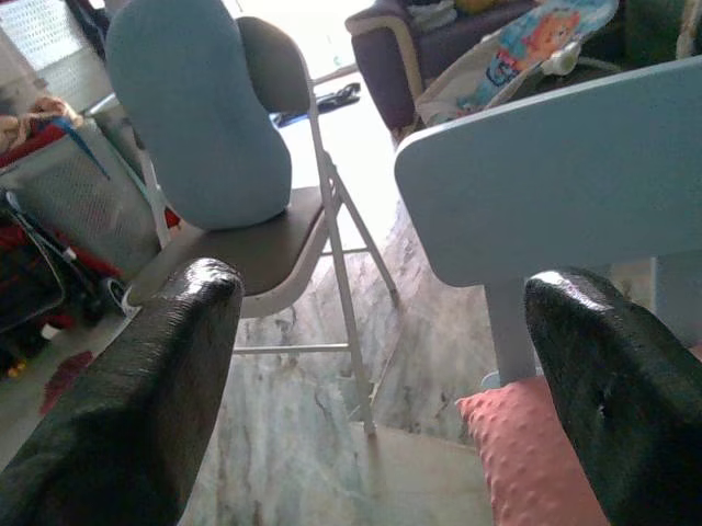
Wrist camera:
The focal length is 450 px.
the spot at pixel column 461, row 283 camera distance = 48.6 centimetres
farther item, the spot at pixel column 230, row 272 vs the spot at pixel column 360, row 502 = The spot at pixel column 360, row 502
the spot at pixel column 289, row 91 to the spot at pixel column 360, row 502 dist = 74.6 centimetres
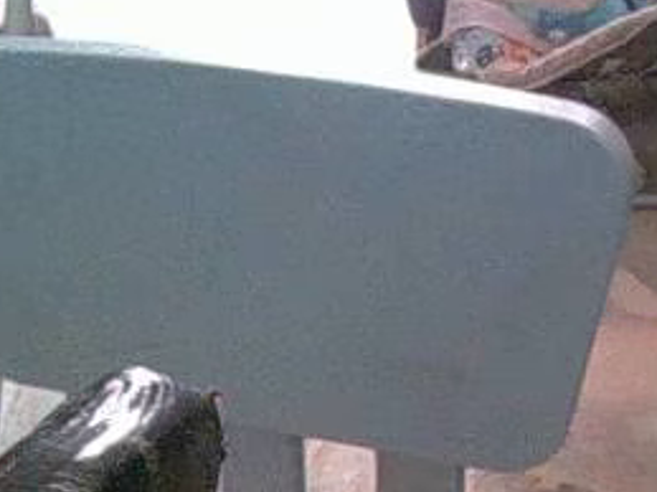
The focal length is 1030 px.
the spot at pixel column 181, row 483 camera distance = 9.1 centimetres
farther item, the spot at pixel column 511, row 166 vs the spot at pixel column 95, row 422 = The spot at pixel column 511, row 166
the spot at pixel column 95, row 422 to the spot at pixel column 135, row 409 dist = 0.5 centimetres
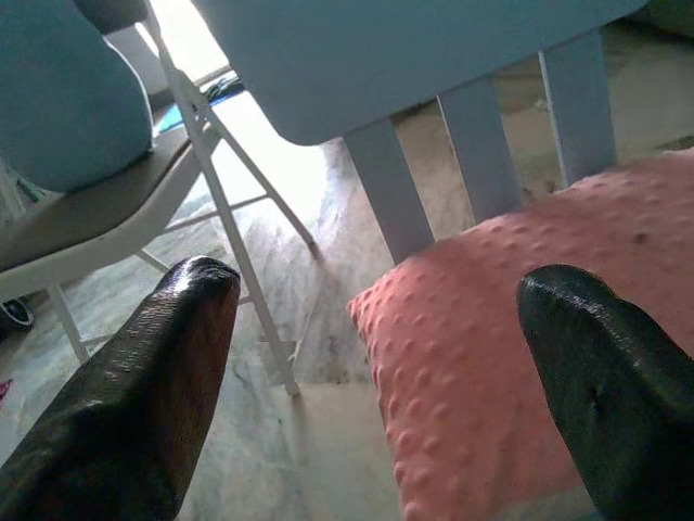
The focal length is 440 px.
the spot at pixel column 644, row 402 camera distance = 6.0 centimetres
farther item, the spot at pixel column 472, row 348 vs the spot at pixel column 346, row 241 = The spot at pixel column 346, row 241
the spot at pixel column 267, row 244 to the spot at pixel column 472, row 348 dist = 83.1 centimetres
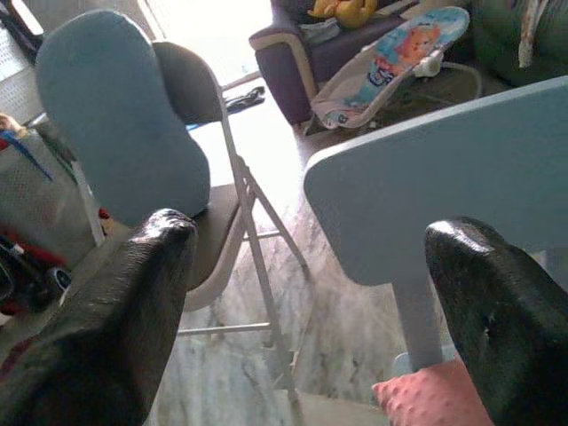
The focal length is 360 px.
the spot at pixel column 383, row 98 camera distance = 118.2 centimetres
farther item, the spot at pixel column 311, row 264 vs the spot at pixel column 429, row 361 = The spot at pixel column 311, row 264
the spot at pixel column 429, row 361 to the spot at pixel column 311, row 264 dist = 60.4 centimetres
